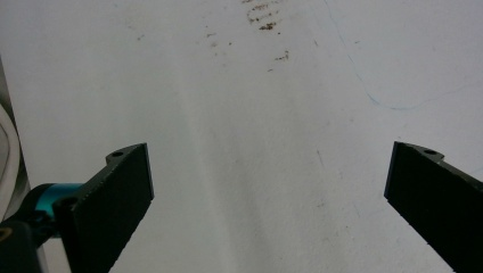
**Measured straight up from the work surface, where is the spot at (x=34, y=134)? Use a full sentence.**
Relative to the work surface, the height of the spot at (x=34, y=134) is 0 millimeters.

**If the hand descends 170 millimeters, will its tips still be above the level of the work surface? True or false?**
False.

